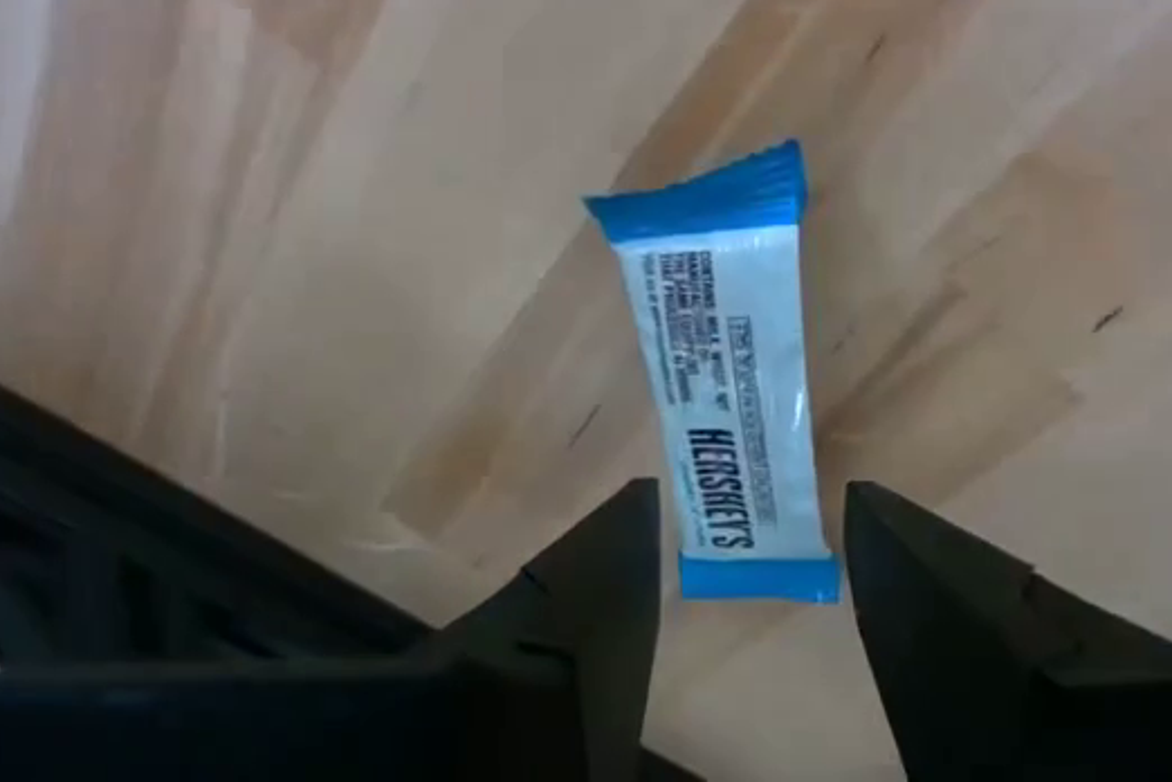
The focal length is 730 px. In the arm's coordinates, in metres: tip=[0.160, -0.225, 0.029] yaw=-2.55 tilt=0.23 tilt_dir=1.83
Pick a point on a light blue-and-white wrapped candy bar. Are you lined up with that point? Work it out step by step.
Light blue-and-white wrapped candy bar: at (728, 378)
Where the gripper would land: (756, 434)
Error right in the picture: about -0.006 m
Error up in the picture: about 0.011 m
Picture right, in the arm's axes = (cos(yaw), sin(yaw)) = (cos(-2.55), sin(-2.55)) = (-0.830, -0.558)
Picture up, in the arm's axes = (-sin(yaw), cos(yaw)) = (0.558, -0.830)
Move = error right * picture right + error up * picture up = -0.006 * (-0.830, -0.558) + 0.011 * (0.558, -0.830) = (0.011, -0.006) m
Target = tip + move = (0.160, -0.225) + (0.011, -0.006) = (0.171, -0.231) m
Distance to move = sqrt(0.011^2 + (-0.006)^2) = 0.013 m
Lined up (within 0.02 m)? 0.013 < 0.02, so yes
